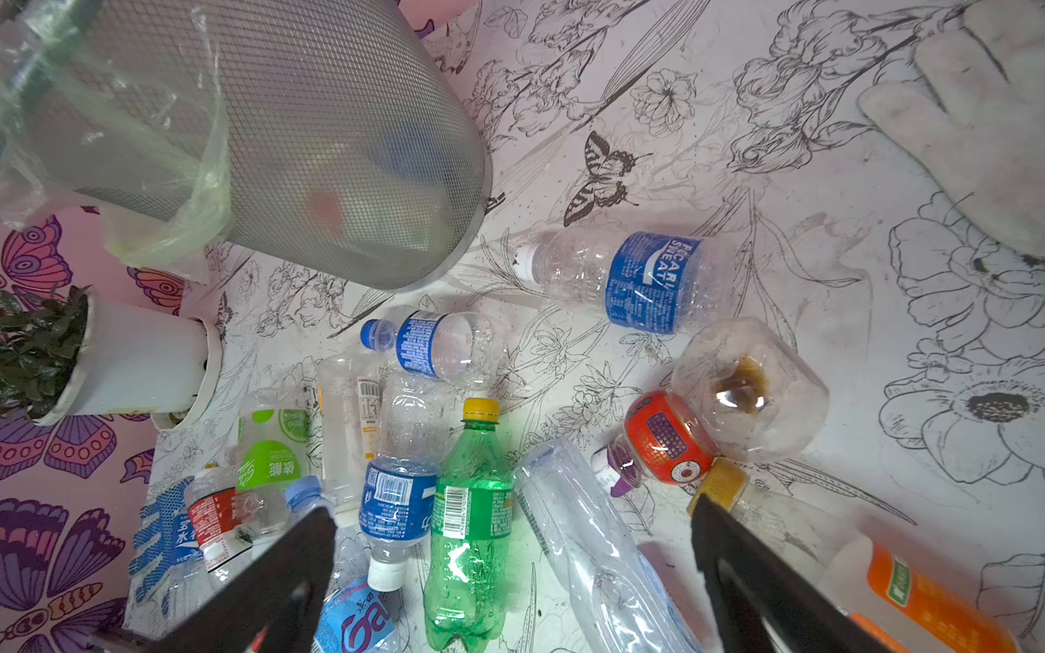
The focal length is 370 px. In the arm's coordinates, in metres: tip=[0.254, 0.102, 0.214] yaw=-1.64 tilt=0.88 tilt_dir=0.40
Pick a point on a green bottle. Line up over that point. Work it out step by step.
Green bottle: pixel (466, 592)
Spot straight below the gripper: (641, 475)
Error right in the image ≈ -0.118 m
Error up in the image ≈ -0.074 m
Image right, in the arm's axes = (cos(yaw), sin(yaw)) = (cos(-1.64), sin(-1.64)) = (-0.069, -0.998)
Image up, in the arm's axes = (-sin(yaw), cos(yaw)) = (0.998, -0.069)
Move = error right × image right + error up × image up = -0.118 × (-0.069, -0.998) + (-0.074) × (0.998, -0.069) = (-0.066, 0.123) m
New position = tip + move = (0.254, 0.102) + (-0.066, 0.123) = (0.188, 0.225) m
Length of the move = √((-0.066)² + 0.123²) = 0.140 m
Lined up before the move (within 0.02 m)? 0.140 ≥ 0.02, so no
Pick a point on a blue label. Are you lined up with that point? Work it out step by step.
Blue label: pixel (651, 259)
Spot straight below the gripper: (641, 475)
Error right in the image ≈ 0.024 m
Error up in the image ≈ 0.127 m
Image right, in the arm's axes = (cos(yaw), sin(yaw)) = (cos(-1.64), sin(-1.64)) = (-0.069, -0.998)
Image up, in the arm's axes = (-sin(yaw), cos(yaw)) = (0.998, -0.069)
Move = error right × image right + error up × image up = 0.024 × (-0.069, -0.998) + 0.127 × (0.998, -0.069) = (0.125, -0.033) m
New position = tip + move = (0.254, 0.102) + (0.125, -0.033) = (0.379, 0.069) m
Length of the move = √(0.125² + (-0.033)²) = 0.129 m
Lined up (within 0.02 m)? 0.129 ≥ 0.02, so no
